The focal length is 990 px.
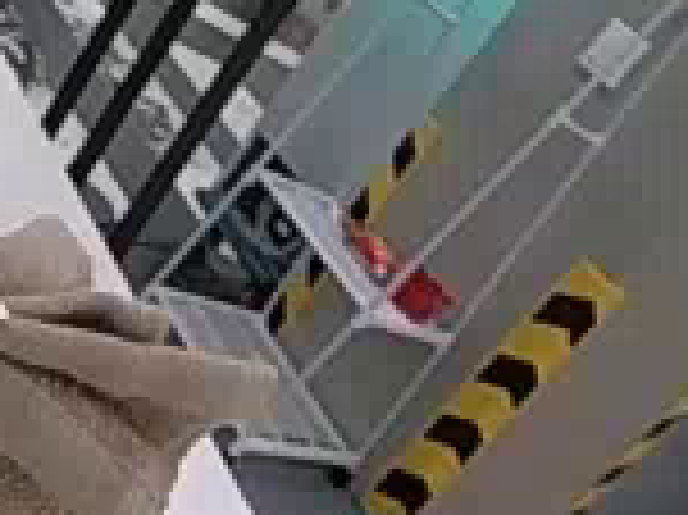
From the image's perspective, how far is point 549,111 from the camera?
2.395 m

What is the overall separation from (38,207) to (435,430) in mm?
1787

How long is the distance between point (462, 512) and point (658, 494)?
206.2cm

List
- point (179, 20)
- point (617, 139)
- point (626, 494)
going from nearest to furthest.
1. point (617, 139)
2. point (179, 20)
3. point (626, 494)

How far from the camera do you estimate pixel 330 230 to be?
235.6cm

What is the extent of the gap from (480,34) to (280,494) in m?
1.249

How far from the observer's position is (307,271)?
2730 millimetres

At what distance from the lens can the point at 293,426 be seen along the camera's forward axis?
236.9 cm

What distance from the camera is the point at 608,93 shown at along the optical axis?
7.526 ft

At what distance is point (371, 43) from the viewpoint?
273.1 cm

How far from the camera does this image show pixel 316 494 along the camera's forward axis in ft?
7.689

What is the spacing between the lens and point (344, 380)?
2533mm

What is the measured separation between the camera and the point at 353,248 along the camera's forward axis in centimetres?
231.4

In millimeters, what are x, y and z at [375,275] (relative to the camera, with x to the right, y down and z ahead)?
(65, 43, 2251)

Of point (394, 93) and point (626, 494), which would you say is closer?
point (394, 93)

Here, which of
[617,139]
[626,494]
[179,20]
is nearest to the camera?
[617,139]

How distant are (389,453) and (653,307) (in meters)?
0.698

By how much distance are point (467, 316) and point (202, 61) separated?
3.124 m

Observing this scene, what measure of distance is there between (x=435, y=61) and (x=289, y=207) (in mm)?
620

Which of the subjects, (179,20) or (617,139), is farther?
(179,20)

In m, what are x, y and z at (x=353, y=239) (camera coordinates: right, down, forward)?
(0.014, -0.040, 2.314)

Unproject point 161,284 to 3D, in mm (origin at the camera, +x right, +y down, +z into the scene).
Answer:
(-494, 75, 2624)

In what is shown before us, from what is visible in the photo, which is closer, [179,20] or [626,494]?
[179,20]
